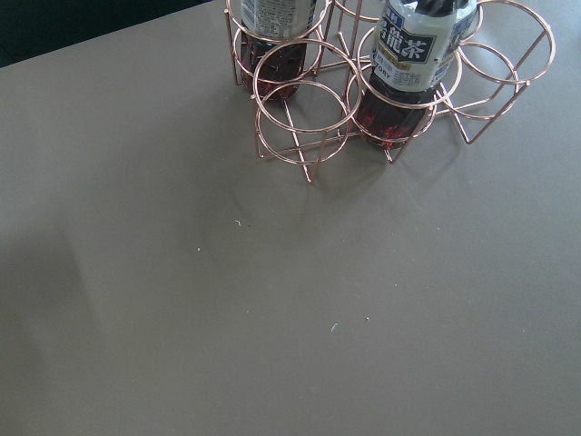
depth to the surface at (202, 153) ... 440 mm
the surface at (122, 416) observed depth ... 366 mm
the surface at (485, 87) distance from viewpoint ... 477 mm
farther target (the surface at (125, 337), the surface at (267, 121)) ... the surface at (267, 121)
